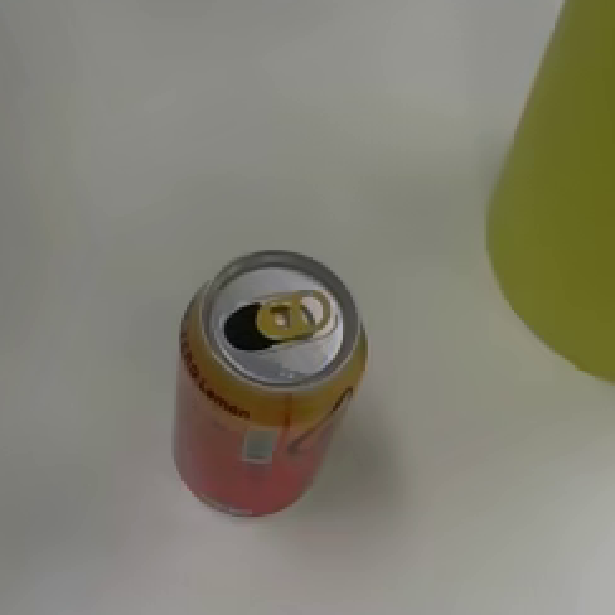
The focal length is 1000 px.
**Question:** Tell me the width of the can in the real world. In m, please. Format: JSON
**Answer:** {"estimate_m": 0.062}

